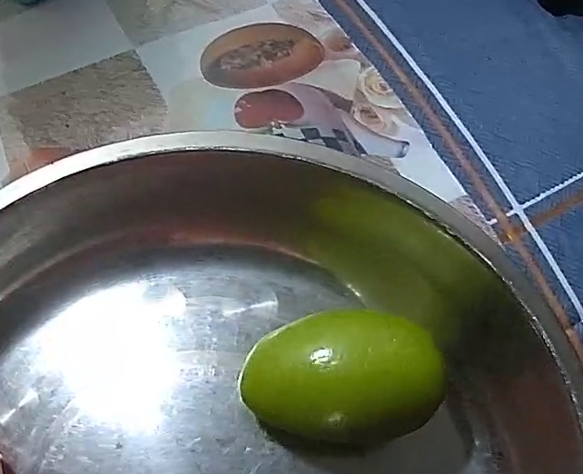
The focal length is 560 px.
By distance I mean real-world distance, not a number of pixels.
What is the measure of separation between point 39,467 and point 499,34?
0.278m

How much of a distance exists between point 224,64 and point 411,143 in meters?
0.083

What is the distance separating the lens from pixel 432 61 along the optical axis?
0.792 feet

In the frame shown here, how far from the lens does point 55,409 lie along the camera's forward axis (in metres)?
0.157

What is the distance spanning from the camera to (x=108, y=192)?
16.8 centimetres

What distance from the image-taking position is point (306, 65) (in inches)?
9.10

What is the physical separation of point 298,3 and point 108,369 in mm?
187

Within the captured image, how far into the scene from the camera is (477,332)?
163 mm

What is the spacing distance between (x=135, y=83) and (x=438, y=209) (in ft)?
0.437

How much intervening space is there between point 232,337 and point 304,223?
4.3cm

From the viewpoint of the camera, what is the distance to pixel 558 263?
198 mm

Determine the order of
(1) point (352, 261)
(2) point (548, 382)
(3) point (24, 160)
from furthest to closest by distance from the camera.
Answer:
(3) point (24, 160)
(1) point (352, 261)
(2) point (548, 382)

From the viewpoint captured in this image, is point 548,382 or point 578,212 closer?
point 548,382

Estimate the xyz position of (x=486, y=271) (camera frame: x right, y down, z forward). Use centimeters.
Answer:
(5.8, 0.8, 15.7)

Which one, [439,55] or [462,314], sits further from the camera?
[439,55]

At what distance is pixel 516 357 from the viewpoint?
0.154m

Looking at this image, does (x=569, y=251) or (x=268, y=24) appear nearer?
(x=569, y=251)

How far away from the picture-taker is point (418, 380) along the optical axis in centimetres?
13.9

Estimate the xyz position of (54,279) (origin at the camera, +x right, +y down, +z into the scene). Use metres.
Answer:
(-0.076, 0.013, 0.169)

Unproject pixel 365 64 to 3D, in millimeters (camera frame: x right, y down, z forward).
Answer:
(34, -75, 233)

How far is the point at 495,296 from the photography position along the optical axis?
0.515 feet

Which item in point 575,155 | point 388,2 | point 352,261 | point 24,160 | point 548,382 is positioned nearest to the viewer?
point 548,382

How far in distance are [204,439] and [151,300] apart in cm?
4.8
